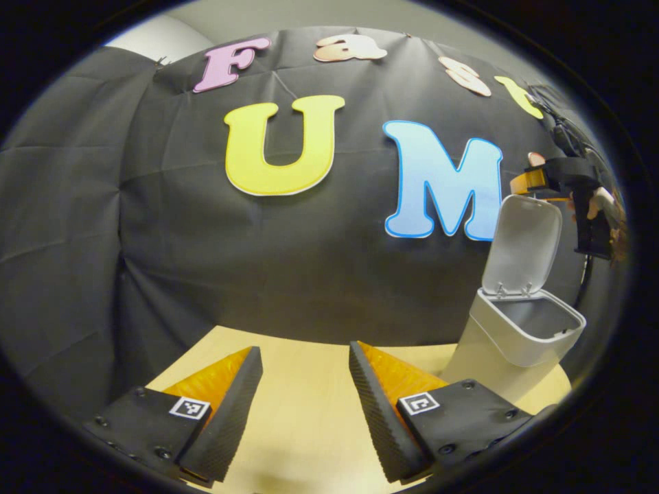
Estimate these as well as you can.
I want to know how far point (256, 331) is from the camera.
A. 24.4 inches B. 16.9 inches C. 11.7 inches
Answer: A.
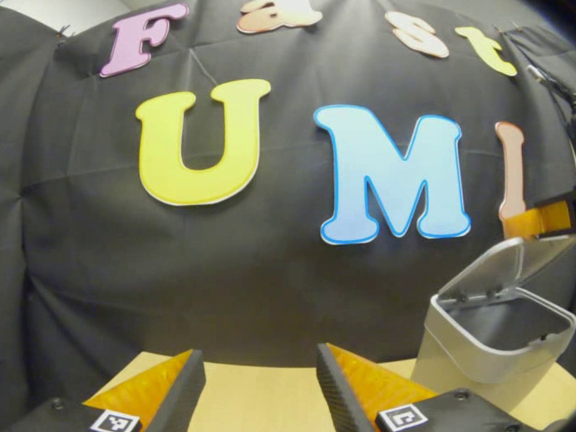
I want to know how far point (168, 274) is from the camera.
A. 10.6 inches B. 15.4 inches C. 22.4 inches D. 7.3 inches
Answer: C.
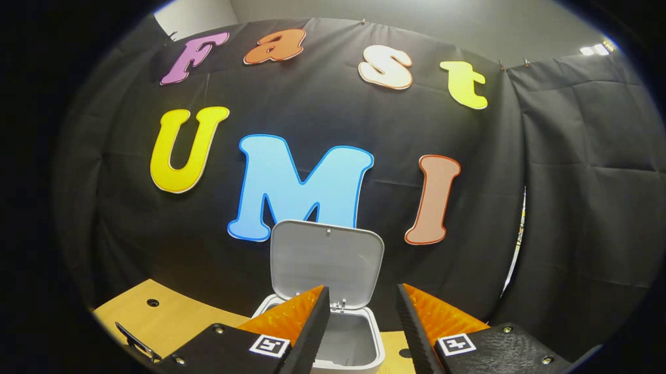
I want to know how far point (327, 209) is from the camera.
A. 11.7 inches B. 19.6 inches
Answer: B.
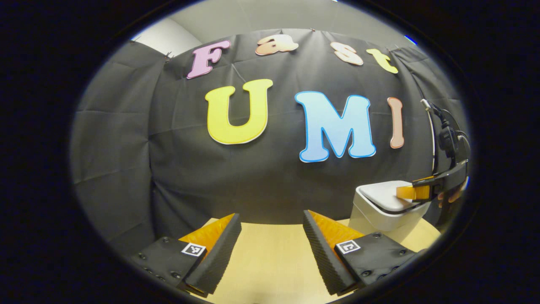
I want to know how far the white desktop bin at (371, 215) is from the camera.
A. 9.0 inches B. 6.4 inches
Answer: A.
